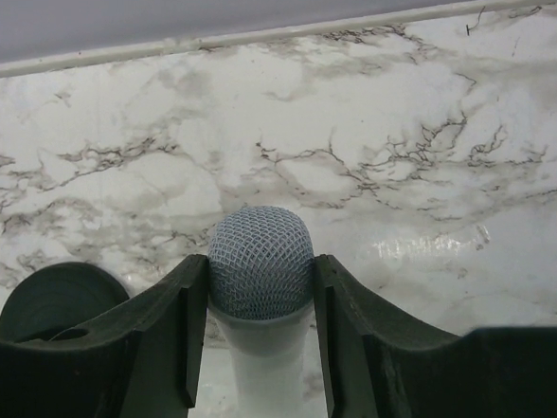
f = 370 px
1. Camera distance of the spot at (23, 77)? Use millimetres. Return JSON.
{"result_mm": 309}
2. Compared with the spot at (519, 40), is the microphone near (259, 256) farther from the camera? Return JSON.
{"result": false}
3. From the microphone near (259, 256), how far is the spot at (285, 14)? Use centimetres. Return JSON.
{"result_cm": 21.6}
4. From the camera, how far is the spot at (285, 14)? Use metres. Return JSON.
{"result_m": 0.279}
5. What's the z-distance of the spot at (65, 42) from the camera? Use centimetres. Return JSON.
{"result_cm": 29.7}
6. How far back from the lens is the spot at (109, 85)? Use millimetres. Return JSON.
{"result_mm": 298}
